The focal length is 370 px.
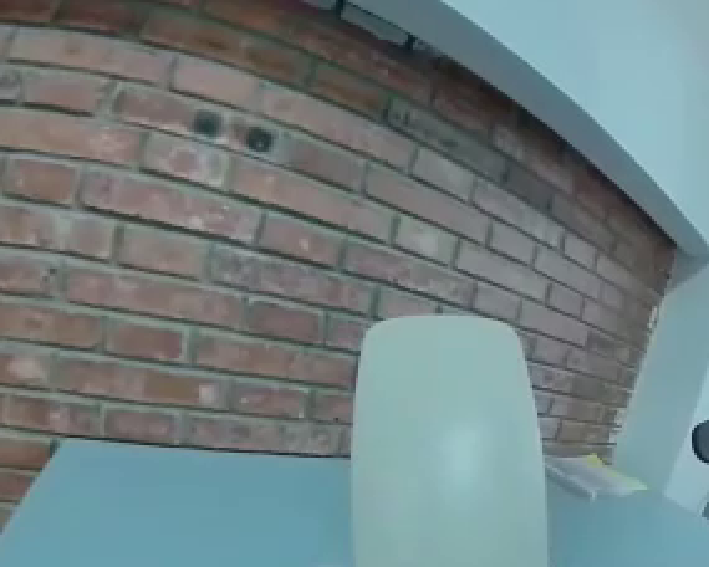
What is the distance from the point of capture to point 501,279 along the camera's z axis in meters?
0.675

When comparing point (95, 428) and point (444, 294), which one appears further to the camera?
point (444, 294)

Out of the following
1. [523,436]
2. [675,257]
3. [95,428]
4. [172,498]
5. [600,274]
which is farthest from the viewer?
[675,257]

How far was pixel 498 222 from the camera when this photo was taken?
2.188ft

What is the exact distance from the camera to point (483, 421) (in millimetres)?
80

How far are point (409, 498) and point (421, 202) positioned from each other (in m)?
0.580

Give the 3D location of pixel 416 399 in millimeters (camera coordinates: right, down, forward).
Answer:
(14, 27, 86)

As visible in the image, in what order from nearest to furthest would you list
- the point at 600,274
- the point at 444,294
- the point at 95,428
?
1. the point at 95,428
2. the point at 444,294
3. the point at 600,274

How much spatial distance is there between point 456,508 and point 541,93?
66.2cm

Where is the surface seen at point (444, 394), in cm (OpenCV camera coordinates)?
(2.1, 2.6, 8.5)

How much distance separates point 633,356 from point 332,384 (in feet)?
2.720

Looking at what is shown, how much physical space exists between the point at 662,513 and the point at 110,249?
1.089m

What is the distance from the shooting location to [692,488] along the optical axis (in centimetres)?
70.9

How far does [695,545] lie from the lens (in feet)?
1.276

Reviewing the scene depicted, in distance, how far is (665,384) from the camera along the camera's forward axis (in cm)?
76.9

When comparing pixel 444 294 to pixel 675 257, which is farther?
pixel 675 257

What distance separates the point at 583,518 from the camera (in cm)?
47.1

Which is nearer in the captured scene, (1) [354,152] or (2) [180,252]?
(2) [180,252]

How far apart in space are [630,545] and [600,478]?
265 millimetres

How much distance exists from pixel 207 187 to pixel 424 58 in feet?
1.278

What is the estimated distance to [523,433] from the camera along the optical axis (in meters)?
0.079

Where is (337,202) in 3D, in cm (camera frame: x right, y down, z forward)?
(-2.6, -11.8, 57.4)

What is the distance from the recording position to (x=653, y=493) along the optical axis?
0.620 m
